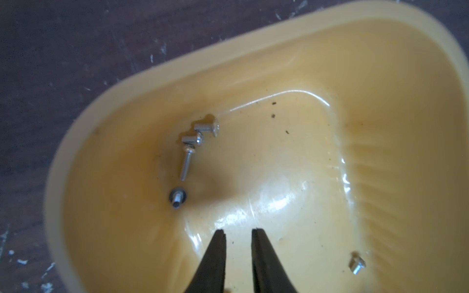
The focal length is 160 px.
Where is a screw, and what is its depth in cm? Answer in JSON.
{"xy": [189, 150], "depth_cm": 11.3}
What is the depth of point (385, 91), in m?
0.087
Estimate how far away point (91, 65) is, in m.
0.104
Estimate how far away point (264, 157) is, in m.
0.124
